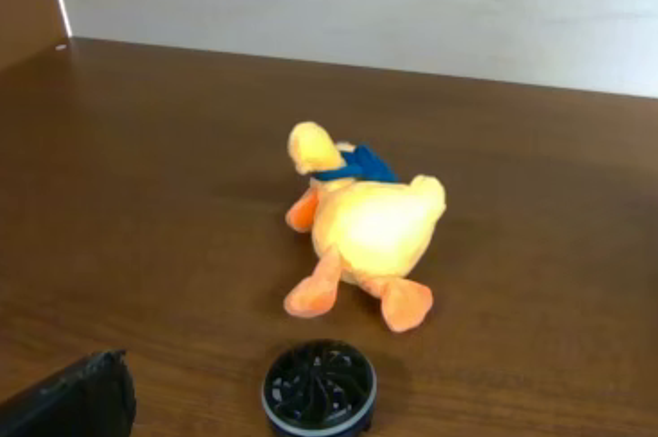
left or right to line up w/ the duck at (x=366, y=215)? Left
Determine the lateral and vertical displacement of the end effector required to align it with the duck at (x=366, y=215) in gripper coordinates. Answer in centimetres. 2.4 centimetres to the left, 9.0 centimetres down
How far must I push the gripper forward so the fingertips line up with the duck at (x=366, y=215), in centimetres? 20.9 centimetres
